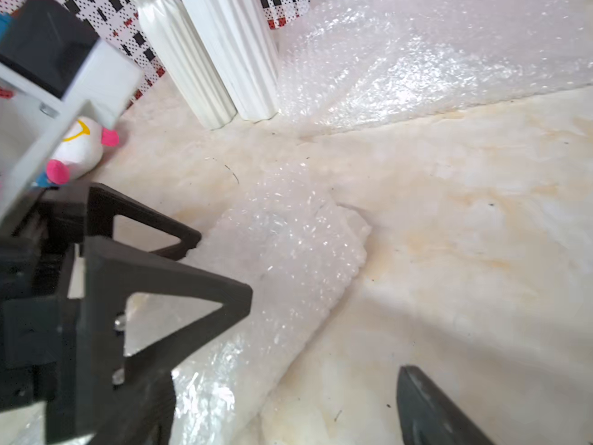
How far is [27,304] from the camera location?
10.7 centimetres

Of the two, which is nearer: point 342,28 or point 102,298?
point 102,298

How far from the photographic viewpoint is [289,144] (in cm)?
38.1

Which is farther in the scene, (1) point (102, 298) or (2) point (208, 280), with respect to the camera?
(2) point (208, 280)

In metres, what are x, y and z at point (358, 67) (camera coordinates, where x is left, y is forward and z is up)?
(-0.065, 0.325, 0.152)

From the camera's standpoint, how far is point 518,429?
17.3cm

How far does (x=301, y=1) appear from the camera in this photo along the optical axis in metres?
0.576

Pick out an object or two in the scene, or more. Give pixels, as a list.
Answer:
- roll (291, 274)

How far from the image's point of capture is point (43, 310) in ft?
0.360

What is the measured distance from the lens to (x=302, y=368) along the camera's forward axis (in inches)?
8.88

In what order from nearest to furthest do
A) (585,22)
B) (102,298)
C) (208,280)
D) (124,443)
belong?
(124,443), (102,298), (208,280), (585,22)

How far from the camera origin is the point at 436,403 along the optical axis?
0.079 metres

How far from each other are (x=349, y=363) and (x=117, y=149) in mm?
533

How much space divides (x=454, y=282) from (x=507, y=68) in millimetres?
198

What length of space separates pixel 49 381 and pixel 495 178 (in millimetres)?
316

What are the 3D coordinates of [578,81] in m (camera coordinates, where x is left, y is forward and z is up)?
(-0.253, 0.286, 0.118)

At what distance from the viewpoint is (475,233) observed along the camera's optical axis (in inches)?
9.53

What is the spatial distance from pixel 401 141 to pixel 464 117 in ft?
0.203
